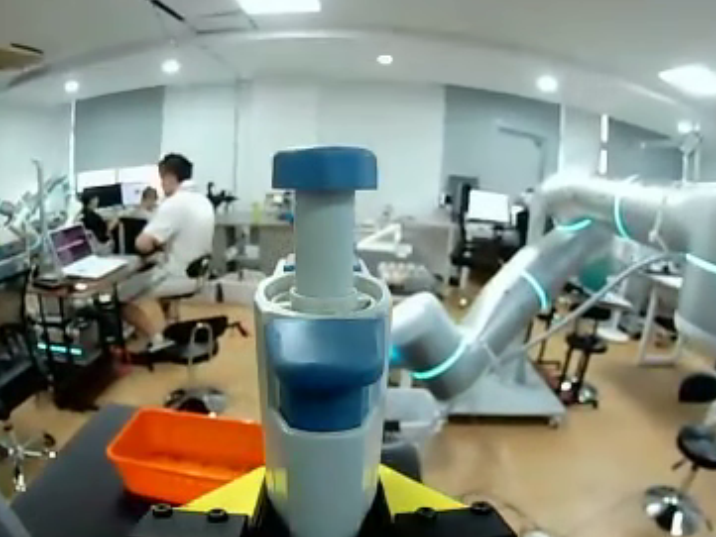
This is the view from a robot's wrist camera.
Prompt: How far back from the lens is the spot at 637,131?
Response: 5.02 meters or so.

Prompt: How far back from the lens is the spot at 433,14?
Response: 2.97 meters or so.

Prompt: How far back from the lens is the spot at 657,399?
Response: 2.45 meters or so.

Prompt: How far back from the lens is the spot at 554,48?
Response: 3.20 meters or so.

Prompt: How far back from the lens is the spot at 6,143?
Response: 3.92 meters or so.

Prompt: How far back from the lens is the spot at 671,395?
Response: 2.51 meters or so.

